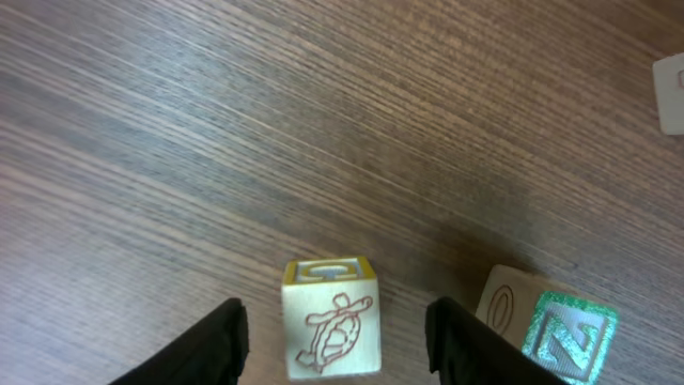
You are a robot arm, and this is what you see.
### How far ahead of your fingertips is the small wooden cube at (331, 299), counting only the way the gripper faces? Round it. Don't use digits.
One centimetre.

